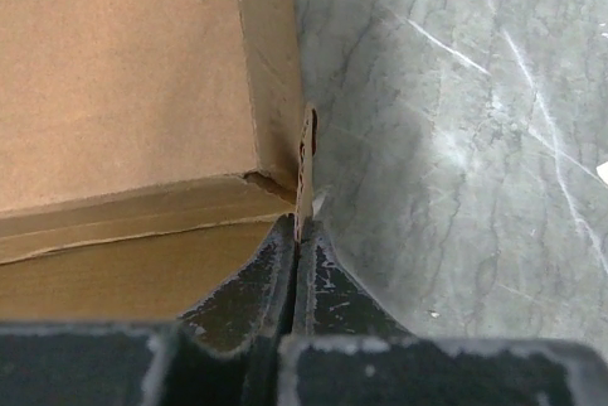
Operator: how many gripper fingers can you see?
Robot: two fingers
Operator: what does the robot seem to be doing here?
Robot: it seems to be gripping a flap to open or close a box.
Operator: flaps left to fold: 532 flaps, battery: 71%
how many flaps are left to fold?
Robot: there are 532 flaps left to fold.
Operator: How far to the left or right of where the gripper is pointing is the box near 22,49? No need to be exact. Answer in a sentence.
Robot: The arm's lateral step to align the jaws with the box near 22,49 is 69 millimeters to the left.
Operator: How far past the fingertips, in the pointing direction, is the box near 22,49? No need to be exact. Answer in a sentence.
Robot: The remaining forward travel before the fingers are even with the box near 22,49 is 24 millimeters.
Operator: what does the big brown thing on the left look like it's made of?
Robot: it looks like it's made of cardboard.
